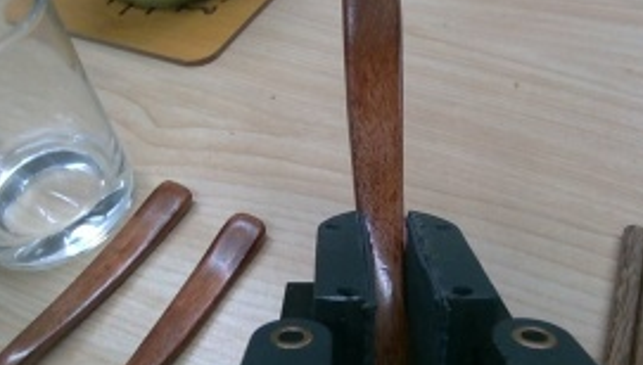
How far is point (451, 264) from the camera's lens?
81mm

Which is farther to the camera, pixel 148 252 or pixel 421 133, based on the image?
pixel 421 133

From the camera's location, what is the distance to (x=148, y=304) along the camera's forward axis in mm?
180

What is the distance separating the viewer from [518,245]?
0.596 feet

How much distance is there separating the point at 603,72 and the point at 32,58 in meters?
0.230

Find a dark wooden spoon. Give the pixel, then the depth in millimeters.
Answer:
(378,93), 117 millimeters

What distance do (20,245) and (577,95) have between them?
23.5 cm

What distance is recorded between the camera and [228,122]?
0.784ft

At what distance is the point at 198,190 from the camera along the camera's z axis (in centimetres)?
21.3

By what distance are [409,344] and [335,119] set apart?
158 millimetres

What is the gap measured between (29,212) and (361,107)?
0.124m

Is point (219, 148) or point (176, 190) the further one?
point (219, 148)

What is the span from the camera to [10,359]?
6.38 inches

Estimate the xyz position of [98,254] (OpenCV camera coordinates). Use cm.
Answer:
(-8.2, 2.7, 19.1)

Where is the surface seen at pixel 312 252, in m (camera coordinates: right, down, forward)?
(-0.003, 0.026, 0.189)

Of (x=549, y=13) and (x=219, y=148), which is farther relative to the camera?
(x=549, y=13)

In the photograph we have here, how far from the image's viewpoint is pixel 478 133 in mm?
219

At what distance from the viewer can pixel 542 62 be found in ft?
0.807
